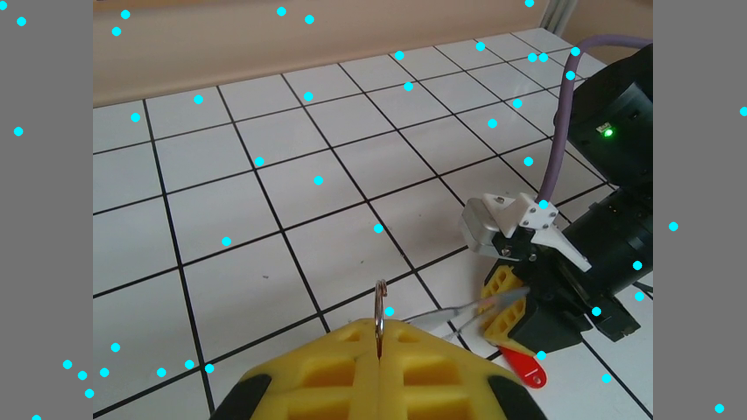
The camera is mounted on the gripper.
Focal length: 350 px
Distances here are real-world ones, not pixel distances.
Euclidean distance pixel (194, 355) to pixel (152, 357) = 3 cm
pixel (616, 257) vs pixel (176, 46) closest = pixel (616, 257)
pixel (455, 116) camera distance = 52 cm
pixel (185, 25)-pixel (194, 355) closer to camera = pixel (194, 355)
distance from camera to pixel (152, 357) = 27 cm
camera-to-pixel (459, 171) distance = 44 cm
